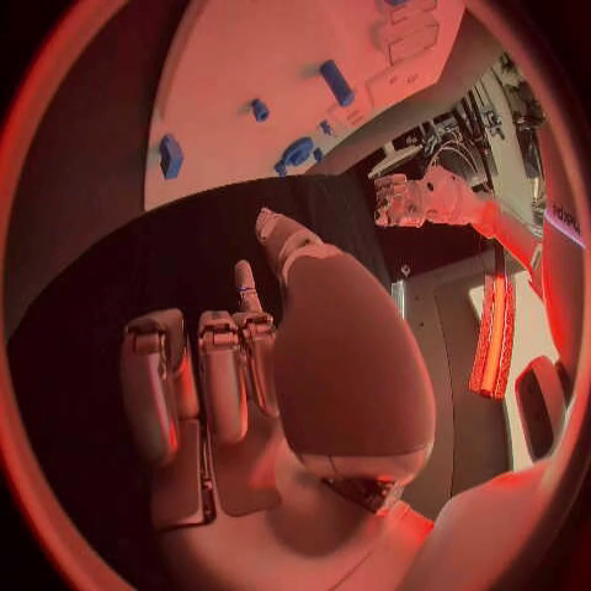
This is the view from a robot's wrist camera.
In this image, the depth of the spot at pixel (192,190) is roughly 18.5 cm.
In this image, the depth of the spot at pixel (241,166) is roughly 21.7 cm.
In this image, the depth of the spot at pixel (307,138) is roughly 23.5 cm.
